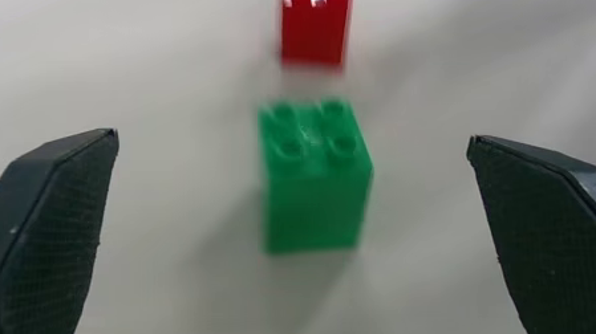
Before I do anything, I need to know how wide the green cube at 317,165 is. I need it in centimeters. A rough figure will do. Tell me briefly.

In reality, the green cube at 317,165 is 3 cm wide.

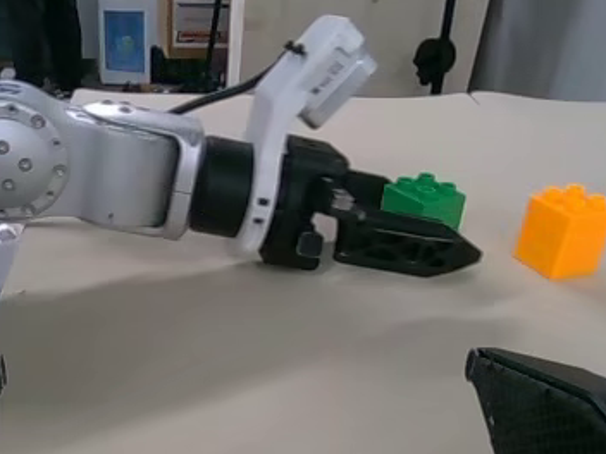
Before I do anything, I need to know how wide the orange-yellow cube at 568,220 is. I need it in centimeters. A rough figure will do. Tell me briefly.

In reality, the orange-yellow cube at 568,220 is 4 cm wide.

